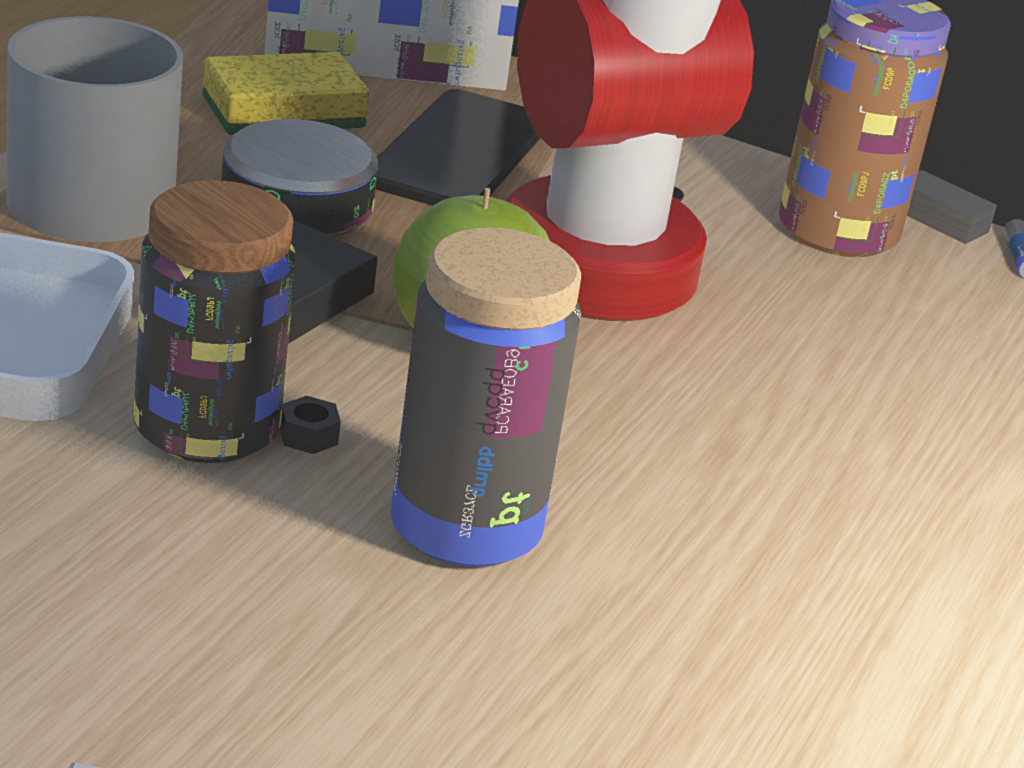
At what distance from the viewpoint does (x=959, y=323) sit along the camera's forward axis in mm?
1170

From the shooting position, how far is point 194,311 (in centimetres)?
91.1

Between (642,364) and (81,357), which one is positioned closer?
(81,357)

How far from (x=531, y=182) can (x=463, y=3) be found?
0.198 m

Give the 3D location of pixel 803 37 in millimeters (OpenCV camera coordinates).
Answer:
(226, -268, 1636)

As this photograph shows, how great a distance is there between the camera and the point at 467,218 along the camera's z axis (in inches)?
40.54

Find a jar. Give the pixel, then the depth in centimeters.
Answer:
(213, 320), 91.3 centimeters

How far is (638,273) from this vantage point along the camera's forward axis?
43.42 inches

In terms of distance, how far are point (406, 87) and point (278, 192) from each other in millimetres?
232

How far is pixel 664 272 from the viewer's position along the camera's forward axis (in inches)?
43.69

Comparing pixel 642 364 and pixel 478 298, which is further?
pixel 642 364

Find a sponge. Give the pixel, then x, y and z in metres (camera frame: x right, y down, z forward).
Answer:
[284,90], at (-0.134, -0.173, 1.244)

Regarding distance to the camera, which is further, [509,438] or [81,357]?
[81,357]

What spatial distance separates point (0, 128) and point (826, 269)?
7.040 feet

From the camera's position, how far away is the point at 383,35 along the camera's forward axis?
1.324 m

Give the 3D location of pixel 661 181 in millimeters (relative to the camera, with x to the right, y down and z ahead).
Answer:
(78, -106, 1109)

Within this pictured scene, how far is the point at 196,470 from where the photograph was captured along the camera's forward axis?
3.127 ft

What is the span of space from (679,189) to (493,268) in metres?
0.416

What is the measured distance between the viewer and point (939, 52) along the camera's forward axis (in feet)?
3.842
